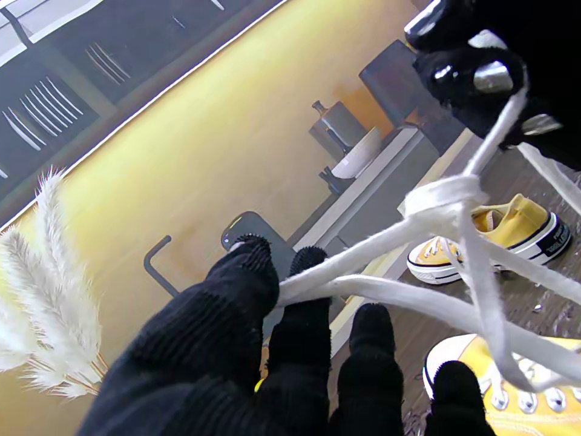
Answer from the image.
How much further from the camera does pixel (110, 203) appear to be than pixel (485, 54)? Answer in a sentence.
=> Pixel (110, 203) sits deeper in the scene than pixel (485, 54), by 0.389 meters.
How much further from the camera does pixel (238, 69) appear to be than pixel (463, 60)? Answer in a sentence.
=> Pixel (238, 69) sits deeper in the scene than pixel (463, 60), by 0.493 meters.
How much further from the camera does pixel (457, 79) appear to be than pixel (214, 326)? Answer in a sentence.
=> Pixel (457, 79) sits deeper in the scene than pixel (214, 326), by 0.060 meters.
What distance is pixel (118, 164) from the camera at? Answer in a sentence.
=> From the look of it, pixel (118, 164) is 0.530 meters from the camera.
